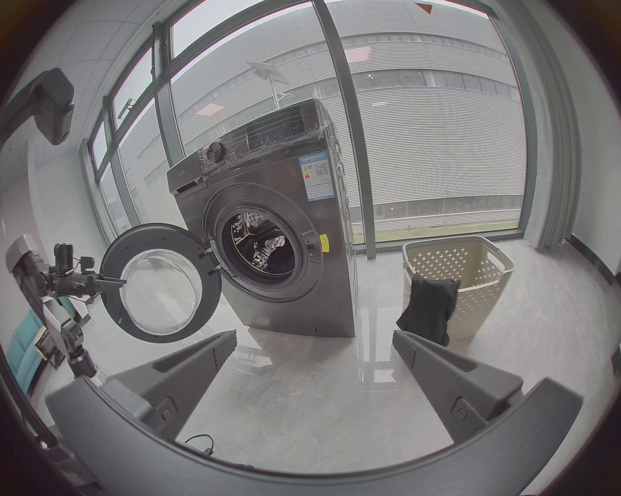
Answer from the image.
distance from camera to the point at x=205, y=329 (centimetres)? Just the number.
86.0

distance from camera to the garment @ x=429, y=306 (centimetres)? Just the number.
39.0

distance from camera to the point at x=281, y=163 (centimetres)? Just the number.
37.7

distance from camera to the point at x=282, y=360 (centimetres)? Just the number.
63.6

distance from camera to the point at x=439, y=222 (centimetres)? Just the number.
106.4

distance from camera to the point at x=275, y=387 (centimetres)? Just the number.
53.1

